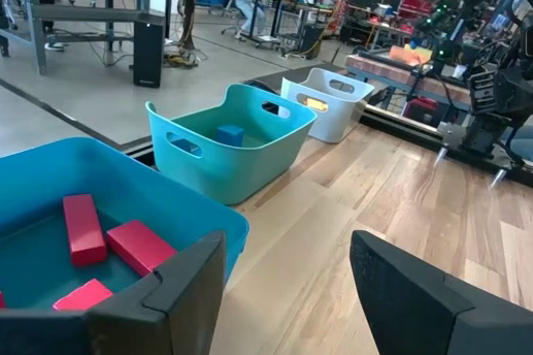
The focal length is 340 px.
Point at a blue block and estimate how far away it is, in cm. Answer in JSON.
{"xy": [228, 132], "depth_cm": 45.1}
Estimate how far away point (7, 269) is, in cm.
23.9
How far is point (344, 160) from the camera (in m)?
0.533
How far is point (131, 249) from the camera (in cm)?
26.1
